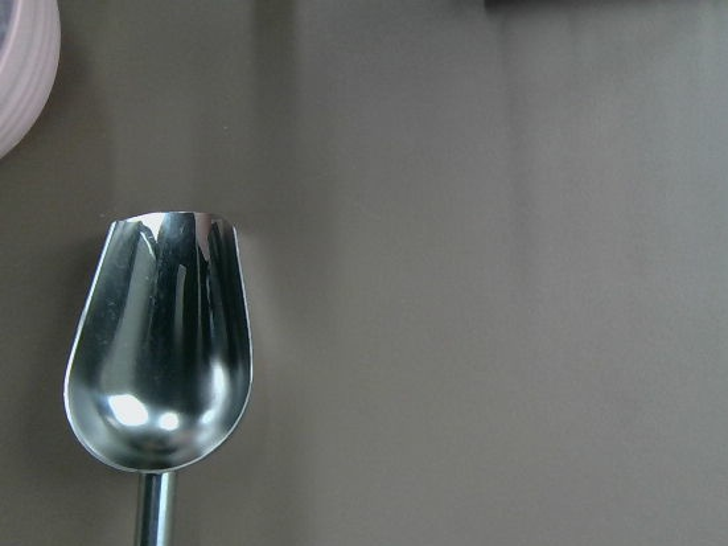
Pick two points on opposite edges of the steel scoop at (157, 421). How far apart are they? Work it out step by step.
Real size ~ 8.6 cm
Opposite edges: (66, 400), (226, 438)
Size in pixels = sqrt((226 - 66)**2 + (438 - 400)**2) = 164 px
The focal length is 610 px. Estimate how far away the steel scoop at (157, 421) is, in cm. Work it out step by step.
Distance = focal length * real size / size in pixels = 610 * 8.6 / 164 = 32.0 cm
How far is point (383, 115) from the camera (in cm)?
37.5
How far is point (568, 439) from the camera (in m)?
0.377
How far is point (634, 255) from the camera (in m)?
0.381
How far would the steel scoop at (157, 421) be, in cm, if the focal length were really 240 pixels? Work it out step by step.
Distance = focal length * real size / size in pixels = 240 * 8.6 / 164 = 12.6 cm
